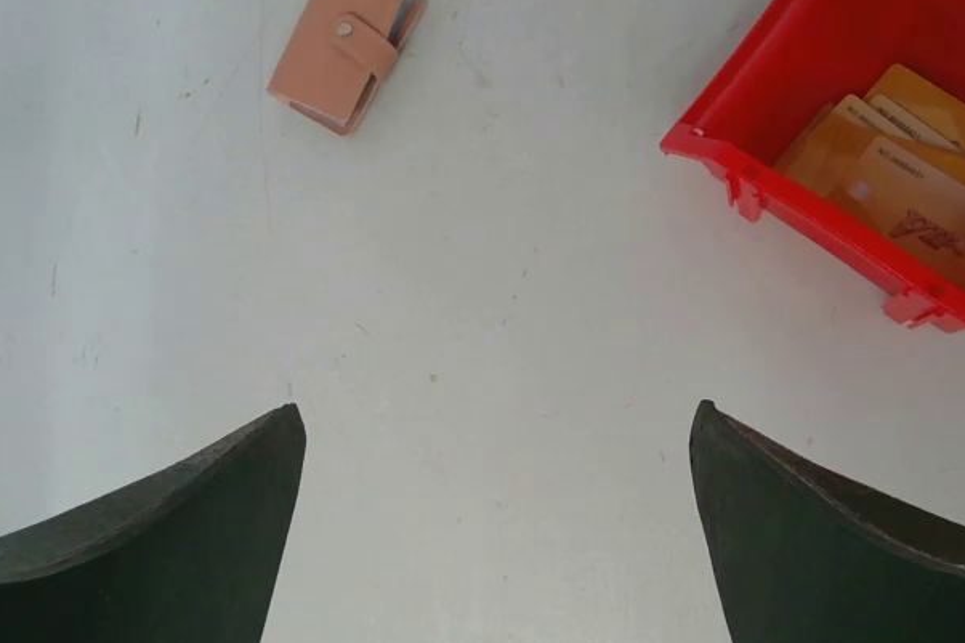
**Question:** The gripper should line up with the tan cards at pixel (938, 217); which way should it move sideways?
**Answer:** Right.

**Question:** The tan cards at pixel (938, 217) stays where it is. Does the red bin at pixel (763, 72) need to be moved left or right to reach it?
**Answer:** Right.

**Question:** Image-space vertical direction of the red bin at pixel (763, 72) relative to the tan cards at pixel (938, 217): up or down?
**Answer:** Up.

